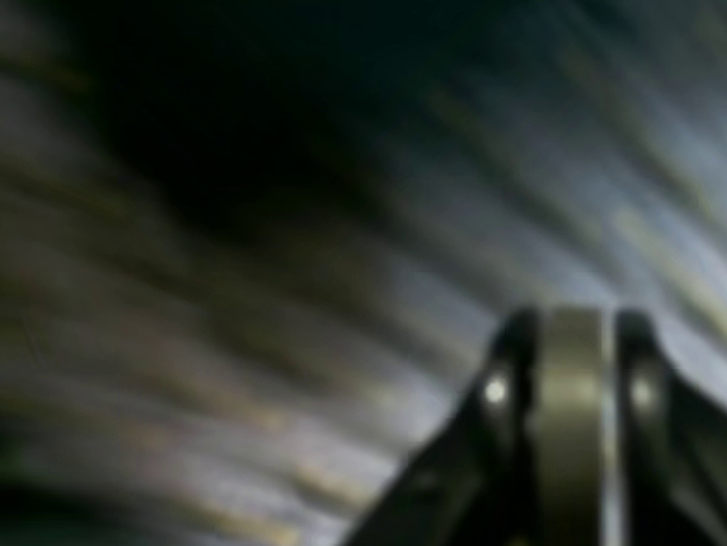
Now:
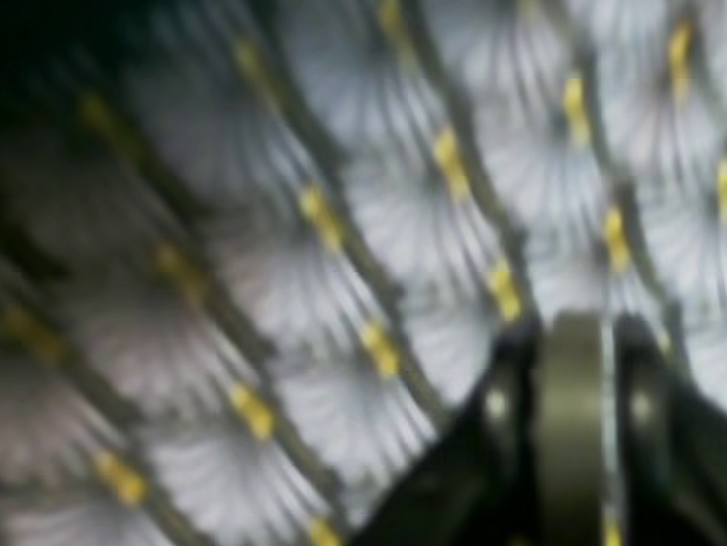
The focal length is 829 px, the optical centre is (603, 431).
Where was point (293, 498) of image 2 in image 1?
hidden
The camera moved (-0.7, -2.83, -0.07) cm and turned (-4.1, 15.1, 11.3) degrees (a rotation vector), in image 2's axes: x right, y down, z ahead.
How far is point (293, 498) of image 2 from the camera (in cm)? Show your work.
Same point in image 1: hidden, so can't triangulate
Depth by eye: about 16.8 cm
